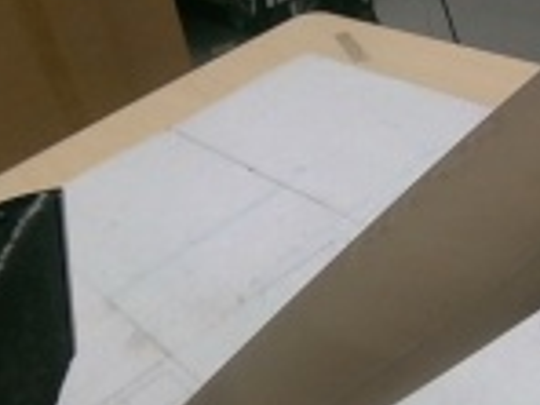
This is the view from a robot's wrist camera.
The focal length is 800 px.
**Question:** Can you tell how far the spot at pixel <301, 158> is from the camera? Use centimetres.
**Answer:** The depth is 50.2 centimetres.

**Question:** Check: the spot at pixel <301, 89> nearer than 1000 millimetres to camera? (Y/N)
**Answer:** Y.

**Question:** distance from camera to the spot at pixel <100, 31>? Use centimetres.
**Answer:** Close to 201.1 centimetres.

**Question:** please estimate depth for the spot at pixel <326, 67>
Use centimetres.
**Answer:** It's about 60.3 centimetres away.

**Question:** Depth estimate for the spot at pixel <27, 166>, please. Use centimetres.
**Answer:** Around 60.8 centimetres.

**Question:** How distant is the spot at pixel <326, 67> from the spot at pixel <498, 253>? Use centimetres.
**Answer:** 52.1 centimetres or so.

